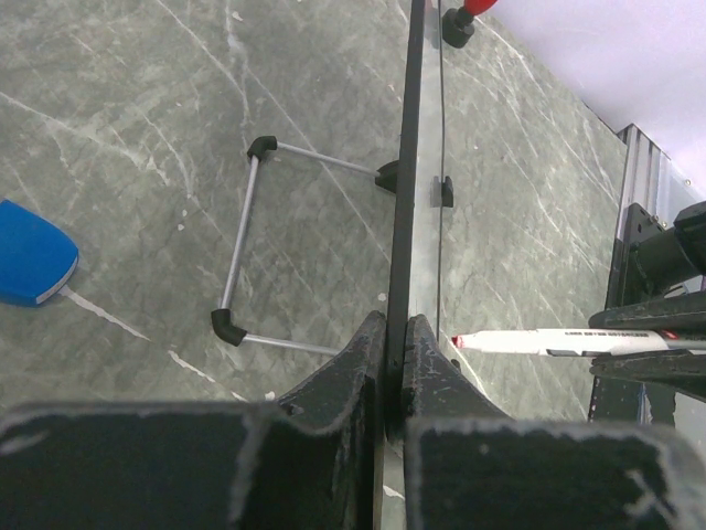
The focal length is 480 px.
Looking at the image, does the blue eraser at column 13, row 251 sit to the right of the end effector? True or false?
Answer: false
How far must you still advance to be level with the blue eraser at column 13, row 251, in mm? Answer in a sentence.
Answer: The remaining forward travel before the fingers are even with the blue eraser at column 13, row 251 is 69mm.
